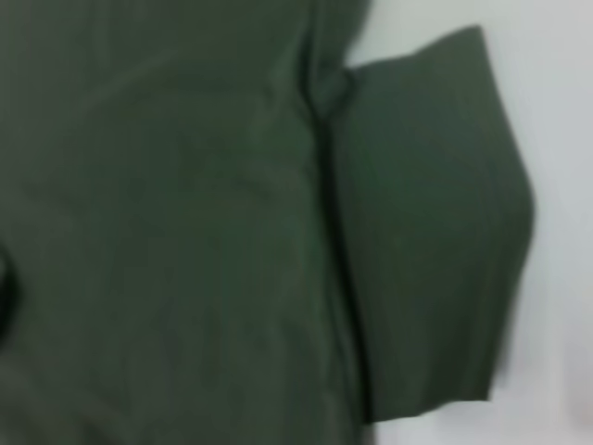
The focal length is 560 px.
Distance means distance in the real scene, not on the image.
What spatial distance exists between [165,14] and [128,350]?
0.241 m

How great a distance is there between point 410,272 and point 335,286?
4.1 cm

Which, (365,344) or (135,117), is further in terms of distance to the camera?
(135,117)

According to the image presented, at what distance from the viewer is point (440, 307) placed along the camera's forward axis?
0.273 m

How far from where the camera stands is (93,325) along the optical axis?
1.297ft

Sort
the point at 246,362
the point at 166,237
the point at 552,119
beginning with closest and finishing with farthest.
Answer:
the point at 552,119 → the point at 246,362 → the point at 166,237

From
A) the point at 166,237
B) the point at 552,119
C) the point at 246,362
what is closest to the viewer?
the point at 552,119

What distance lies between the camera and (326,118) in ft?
1.039

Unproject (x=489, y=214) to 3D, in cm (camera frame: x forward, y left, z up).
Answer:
(26.8, -8.9, 0.4)

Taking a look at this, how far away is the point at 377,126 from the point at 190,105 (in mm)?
143

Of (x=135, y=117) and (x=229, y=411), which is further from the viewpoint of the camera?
(x=135, y=117)

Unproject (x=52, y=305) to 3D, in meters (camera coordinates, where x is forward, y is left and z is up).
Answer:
(0.423, 0.186, -0.061)

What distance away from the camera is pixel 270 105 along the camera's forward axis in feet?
1.112

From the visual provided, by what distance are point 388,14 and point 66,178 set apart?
27.7 centimetres

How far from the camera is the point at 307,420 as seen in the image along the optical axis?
0.296 m

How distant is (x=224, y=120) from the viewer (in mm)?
362

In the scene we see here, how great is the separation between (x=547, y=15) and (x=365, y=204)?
12.4 centimetres

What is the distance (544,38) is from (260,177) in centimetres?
16.5

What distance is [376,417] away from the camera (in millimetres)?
282

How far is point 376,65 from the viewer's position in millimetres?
311

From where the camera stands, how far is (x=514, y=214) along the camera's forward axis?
262 millimetres

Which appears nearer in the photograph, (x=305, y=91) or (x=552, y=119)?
(x=552, y=119)

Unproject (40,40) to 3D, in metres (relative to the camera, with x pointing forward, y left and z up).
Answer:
(0.500, 0.231, 0.162)
